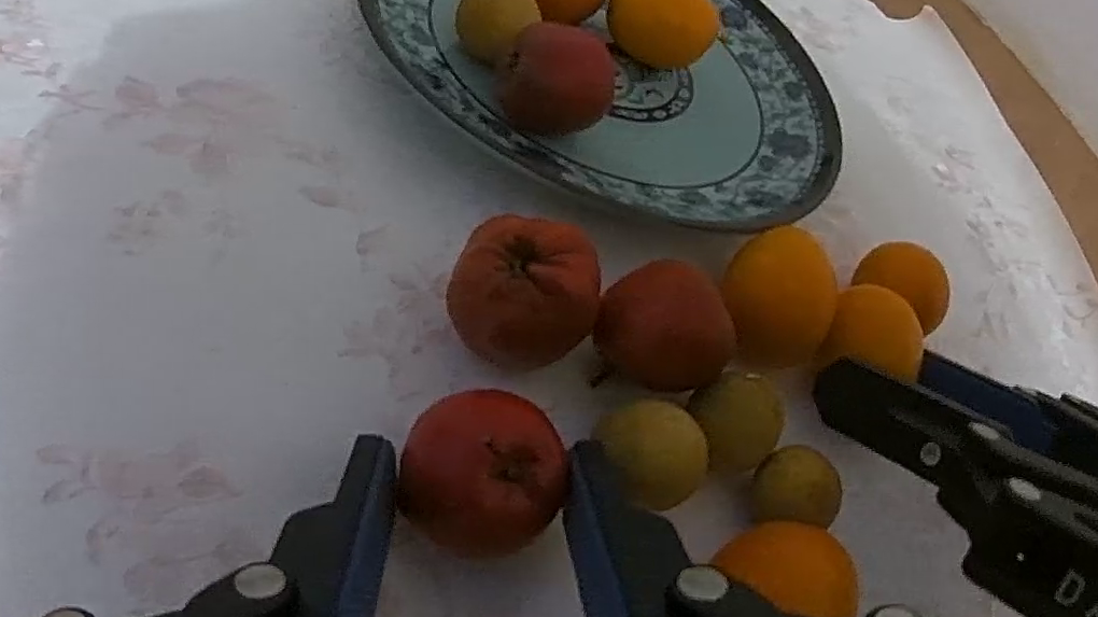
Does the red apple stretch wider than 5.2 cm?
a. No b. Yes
a
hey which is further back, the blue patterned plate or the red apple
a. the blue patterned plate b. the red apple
a
